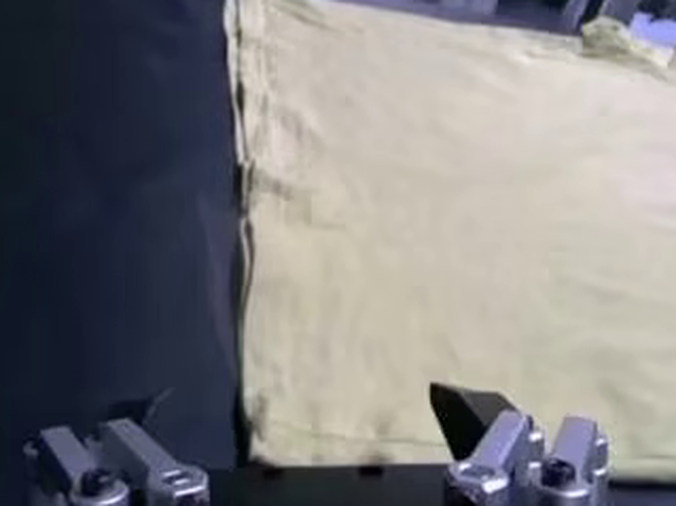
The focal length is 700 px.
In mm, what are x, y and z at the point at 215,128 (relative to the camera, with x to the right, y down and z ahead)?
(-72, -73, 400)

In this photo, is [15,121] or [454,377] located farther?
[15,121]

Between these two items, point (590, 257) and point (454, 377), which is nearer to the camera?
point (454, 377)

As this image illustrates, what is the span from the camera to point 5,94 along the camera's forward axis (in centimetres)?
37.6

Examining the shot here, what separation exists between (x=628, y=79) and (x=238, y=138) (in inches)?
14.81

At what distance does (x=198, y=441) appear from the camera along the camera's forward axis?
23.8 cm

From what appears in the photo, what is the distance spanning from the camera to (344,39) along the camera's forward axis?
53.7 centimetres

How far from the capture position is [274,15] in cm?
54.3

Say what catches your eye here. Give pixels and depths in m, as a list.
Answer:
- T-shirt [554, 227]: 0.394 m

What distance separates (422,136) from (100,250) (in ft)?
0.75

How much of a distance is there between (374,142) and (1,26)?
0.26 m

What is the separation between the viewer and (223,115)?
16.25 inches

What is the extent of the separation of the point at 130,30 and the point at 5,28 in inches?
3.27

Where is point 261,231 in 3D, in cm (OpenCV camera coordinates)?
(-3.7, -1.0, 32.8)

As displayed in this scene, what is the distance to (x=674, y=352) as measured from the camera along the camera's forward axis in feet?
1.08

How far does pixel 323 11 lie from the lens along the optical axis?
0.57 metres

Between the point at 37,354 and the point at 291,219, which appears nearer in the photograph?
the point at 37,354

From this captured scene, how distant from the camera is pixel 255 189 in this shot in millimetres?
353
